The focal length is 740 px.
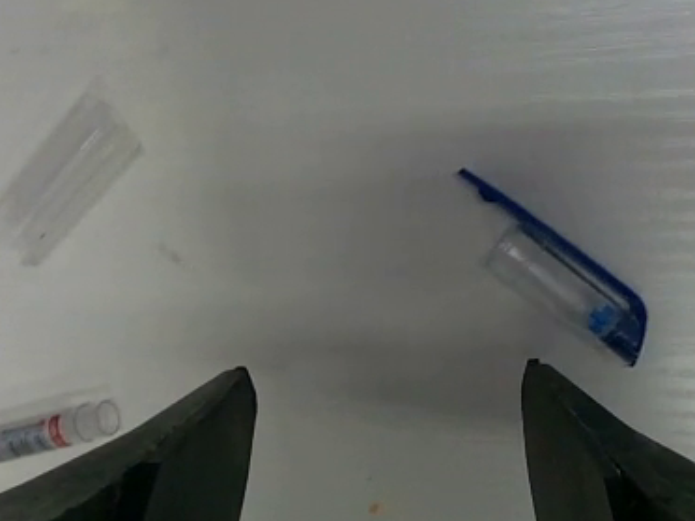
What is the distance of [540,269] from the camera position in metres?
0.150

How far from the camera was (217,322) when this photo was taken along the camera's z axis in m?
0.174

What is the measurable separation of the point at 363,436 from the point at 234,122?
0.076 m

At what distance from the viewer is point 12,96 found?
173 mm

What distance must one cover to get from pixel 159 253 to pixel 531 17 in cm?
9.5

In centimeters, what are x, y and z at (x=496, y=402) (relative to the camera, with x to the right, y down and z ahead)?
(3.3, 3.1, 16.0)

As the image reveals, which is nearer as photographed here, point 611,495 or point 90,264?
point 611,495

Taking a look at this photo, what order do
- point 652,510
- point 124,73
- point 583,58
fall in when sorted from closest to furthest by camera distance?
point 652,510 < point 583,58 < point 124,73

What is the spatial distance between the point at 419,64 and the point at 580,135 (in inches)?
1.36

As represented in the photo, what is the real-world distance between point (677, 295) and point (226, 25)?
107mm

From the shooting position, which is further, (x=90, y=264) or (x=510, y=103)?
(x=90, y=264)

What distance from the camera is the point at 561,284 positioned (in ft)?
0.490

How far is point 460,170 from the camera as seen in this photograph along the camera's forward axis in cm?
14.8

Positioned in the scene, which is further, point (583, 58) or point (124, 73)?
point (124, 73)

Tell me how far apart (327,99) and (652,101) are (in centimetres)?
6.4

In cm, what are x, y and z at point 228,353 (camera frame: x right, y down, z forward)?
(-2.7, 2.2, 17.5)

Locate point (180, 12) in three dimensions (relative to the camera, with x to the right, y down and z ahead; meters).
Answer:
(-0.034, -0.051, 0.157)

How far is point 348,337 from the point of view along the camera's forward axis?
0.544 feet

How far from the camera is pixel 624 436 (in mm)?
99

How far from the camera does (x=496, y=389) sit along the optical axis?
0.160 m

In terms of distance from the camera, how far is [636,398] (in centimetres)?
15.2

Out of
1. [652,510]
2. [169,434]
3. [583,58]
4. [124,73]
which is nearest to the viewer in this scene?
[652,510]
